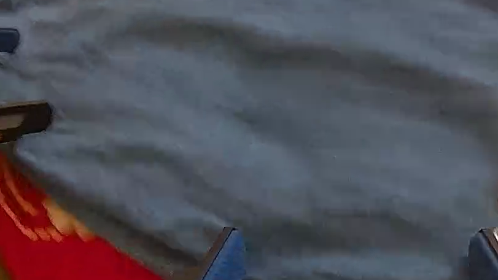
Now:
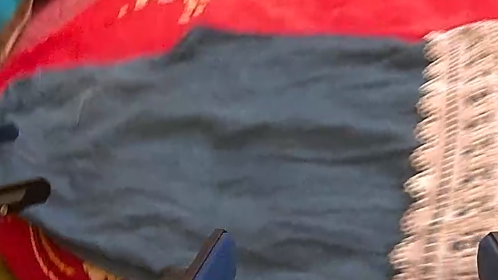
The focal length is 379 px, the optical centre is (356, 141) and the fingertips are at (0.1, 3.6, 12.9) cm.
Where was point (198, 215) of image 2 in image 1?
[210, 155]
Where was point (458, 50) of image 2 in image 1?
out of view
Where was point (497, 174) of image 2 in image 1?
out of view
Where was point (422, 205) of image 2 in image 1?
out of view
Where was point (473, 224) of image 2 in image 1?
out of view
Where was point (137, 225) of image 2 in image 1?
[126, 159]
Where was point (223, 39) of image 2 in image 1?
out of view
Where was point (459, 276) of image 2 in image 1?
out of view
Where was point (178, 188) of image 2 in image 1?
[187, 115]
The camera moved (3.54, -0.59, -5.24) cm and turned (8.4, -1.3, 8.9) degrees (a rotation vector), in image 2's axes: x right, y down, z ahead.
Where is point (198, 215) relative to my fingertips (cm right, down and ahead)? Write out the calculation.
Same point in image 1: (210, 155)
Lens distortion: too large to triangulate
Estimated depth ~ 19.1 cm
Right of the camera ~ -8.6 cm
Down from the camera ~ 4.0 cm
From the fingertips = (right, down, depth) - fingertips = (-8.6, 4.0, 19.1) - (0.1, 3.6, 12.9) = (-8.7, 0.4, 6.2) cm
Would closing now pinch that exact spot? no
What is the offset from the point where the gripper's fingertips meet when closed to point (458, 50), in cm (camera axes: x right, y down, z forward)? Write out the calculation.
Same point in image 1: out of view, so can't triangulate
Estimated depth ~ 24.3 cm
Right of the camera ~ 6.9 cm
Down from the camera ~ -6.1 cm
From the fingertips = (right, down, depth) - fingertips = (6.9, -6.1, 24.3) - (0.1, 3.6, 12.9) = (6.8, -9.7, 11.4) cm
Would closing now pinch that exact spot? no
